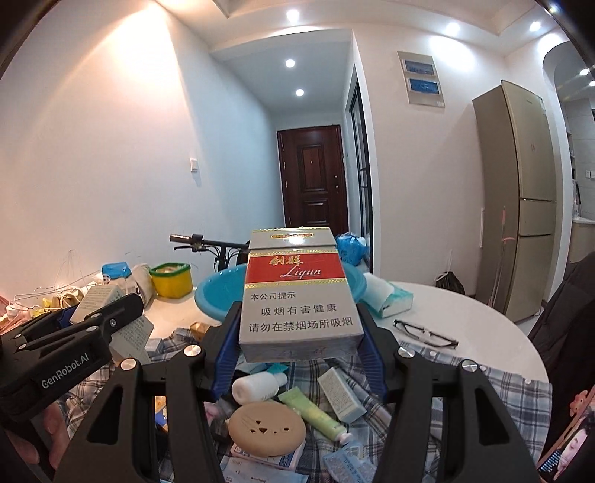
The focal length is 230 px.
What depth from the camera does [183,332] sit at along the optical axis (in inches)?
16.39

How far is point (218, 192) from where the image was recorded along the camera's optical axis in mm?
1807

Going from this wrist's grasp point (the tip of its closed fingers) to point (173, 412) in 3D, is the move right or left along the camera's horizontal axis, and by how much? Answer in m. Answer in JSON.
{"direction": "left", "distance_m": 0.036}

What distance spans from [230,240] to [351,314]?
201.2 cm

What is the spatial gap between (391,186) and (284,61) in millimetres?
1788

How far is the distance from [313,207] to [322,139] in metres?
1.30

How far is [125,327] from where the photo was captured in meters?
0.12

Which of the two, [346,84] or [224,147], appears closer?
[224,147]

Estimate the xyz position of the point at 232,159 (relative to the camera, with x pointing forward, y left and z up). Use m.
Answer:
(2.075, 0.627, 0.881)

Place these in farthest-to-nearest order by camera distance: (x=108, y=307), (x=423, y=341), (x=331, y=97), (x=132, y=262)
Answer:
1. (x=331, y=97)
2. (x=132, y=262)
3. (x=423, y=341)
4. (x=108, y=307)

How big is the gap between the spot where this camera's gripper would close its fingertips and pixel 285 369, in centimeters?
25.6

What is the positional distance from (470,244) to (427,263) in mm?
448

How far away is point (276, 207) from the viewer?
3751 mm

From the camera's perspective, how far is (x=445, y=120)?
1274 mm

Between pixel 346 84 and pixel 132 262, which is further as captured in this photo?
pixel 346 84

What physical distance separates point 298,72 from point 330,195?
7.813 ft

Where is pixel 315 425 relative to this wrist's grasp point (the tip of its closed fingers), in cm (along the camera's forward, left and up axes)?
(8.3, -2.2, -17.4)

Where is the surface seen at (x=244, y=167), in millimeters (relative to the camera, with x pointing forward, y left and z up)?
(2378, 568, 894)

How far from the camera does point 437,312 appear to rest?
432 millimetres

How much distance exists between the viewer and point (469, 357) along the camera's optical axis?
0.899 ft

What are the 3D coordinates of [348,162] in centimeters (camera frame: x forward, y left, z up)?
(355.4, -86.6, 143.9)

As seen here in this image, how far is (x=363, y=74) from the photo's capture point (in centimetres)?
134.3

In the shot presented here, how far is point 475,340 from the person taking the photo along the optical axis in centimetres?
30.8

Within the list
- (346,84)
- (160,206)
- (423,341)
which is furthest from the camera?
(346,84)

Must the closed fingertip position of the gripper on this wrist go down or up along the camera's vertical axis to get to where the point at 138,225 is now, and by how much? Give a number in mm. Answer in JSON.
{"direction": "up", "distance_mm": 150}

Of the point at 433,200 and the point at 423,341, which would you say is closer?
the point at 423,341

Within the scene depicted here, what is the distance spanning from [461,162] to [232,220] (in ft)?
6.74
